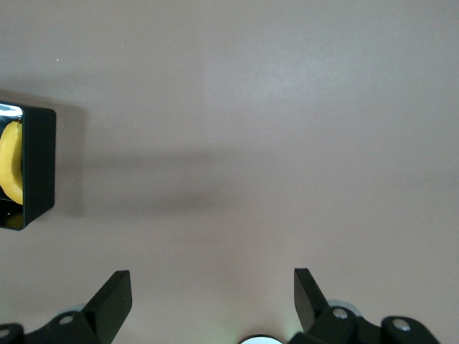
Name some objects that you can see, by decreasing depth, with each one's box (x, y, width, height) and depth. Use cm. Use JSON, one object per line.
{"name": "black box", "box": [0, 100, 56, 130], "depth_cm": 52.3}
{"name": "yellow banana", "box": [0, 121, 23, 84], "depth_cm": 51.4}

